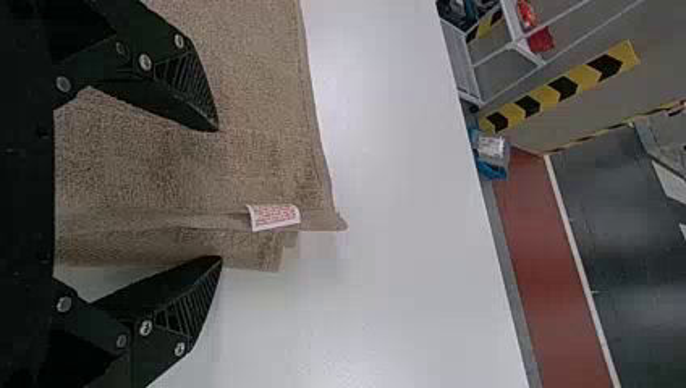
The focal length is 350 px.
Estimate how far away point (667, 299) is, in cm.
352.3
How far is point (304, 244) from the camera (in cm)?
23.5
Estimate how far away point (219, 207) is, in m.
0.21
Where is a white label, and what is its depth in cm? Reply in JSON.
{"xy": [274, 215], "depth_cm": 20.8}
